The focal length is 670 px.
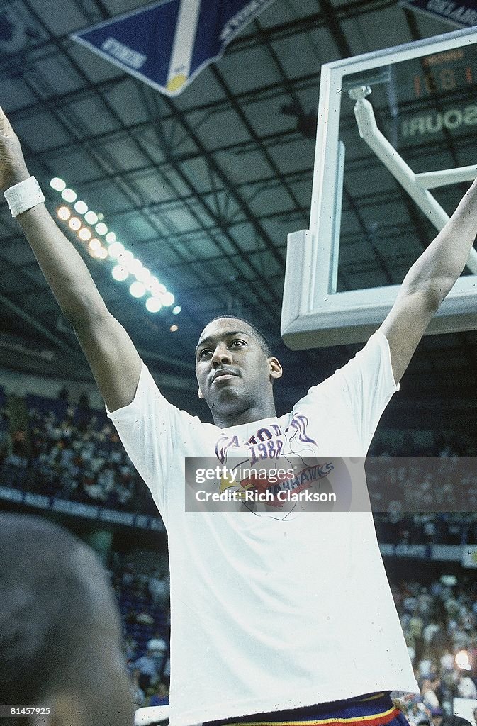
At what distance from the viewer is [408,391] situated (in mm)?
14789

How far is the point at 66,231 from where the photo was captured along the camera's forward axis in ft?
30.2

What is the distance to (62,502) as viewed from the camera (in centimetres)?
1259

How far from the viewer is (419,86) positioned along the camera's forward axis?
360 centimetres

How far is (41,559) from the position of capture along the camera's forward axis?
1.99 ft

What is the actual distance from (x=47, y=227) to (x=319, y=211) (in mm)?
1330

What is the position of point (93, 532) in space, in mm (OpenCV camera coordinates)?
(-2829, 3307, 13203)

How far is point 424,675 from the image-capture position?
789 centimetres

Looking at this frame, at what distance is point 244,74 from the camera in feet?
27.9

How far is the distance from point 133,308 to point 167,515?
11648mm

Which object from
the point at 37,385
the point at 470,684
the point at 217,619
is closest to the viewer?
the point at 217,619

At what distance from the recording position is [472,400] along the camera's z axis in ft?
47.9

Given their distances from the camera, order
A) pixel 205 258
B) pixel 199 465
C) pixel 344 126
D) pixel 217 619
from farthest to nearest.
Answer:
pixel 205 258 > pixel 344 126 > pixel 199 465 > pixel 217 619

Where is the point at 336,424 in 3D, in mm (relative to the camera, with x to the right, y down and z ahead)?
(265, 166, 1830)

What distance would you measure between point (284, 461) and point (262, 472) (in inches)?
2.5

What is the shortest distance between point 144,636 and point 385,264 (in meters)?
8.61

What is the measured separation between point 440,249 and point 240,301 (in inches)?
403

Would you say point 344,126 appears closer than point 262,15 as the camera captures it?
Yes

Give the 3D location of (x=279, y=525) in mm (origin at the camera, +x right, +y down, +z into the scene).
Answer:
(98, 385, 1605)

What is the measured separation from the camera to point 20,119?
9.66m

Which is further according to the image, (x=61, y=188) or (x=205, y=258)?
(x=205, y=258)

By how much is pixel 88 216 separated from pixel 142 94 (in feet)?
5.95

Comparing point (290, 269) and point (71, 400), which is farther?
point (71, 400)
